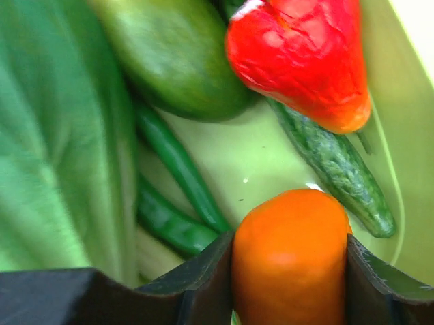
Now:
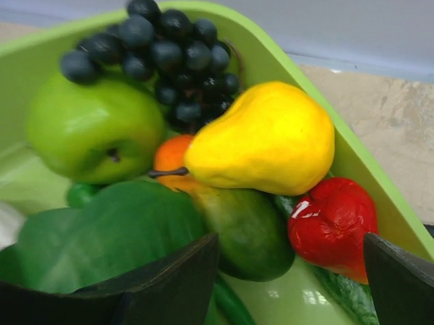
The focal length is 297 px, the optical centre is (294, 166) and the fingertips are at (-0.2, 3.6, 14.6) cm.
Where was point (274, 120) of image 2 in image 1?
out of view
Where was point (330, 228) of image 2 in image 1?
[274, 21]
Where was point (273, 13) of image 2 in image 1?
out of view
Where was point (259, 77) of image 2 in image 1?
out of view
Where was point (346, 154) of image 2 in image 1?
out of view
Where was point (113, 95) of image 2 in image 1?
out of view
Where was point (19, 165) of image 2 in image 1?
out of view
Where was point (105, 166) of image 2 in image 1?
out of view
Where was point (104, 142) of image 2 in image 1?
out of view
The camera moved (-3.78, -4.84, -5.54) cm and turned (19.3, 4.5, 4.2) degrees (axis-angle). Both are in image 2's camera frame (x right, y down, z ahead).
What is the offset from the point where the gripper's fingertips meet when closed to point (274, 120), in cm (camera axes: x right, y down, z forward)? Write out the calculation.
Same point in image 1: out of view, so can't triangulate
Depth ≈ 16.2 cm
Right of the camera = (x - centre x) * depth / focal length = (274 - 294) * 16.2 / 297 = -1.1 cm
Down from the camera = (y - centre y) * depth / focal length = (120 - 166) * 16.2 / 297 = -2.5 cm
Offset = (right, down, depth) - fingertips = (-1.1, -2.5, 16.2) - (-0.2, 3.6, 14.6) = (-0.9, -6.1, 1.6) cm
Between the fingers? no
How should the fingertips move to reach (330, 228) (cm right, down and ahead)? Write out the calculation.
Same point in image 1: (274, 21)
Lens distortion: small
Corrected for the turn = (274, 21) rotated by (-19.3, -4.5, -4.2) degrees = (247, 133)
Parallax in y = 133 - 228 = -95 px
Pixels from centre = 133 - 166 = -33 px
Depth = (focal length * move down - pixels from centre * move ahead) / parallax = (297 * (-4.84) - (-33) * (-5.54)) / (-95) = (-1437.48 - 182.82) / (-95) = -1620.3 / (-95) = 17.1 cm
Right of the camera = (x - centre x) * depth / focal length = (330 - 294) * 17.1 / 297 = 2.1 cm
Down from the camera = (y - centre y) * depth / focal length = (228 - 166) * 17.1 / 297 = 3.6 cm
Offset = (right, down, depth) - fingertips = (2.1, 3.6, 17.1) - (-0.2, 3.6, 14.6) = (2.3, 0.0, 2.5) cm
Between the fingers? no
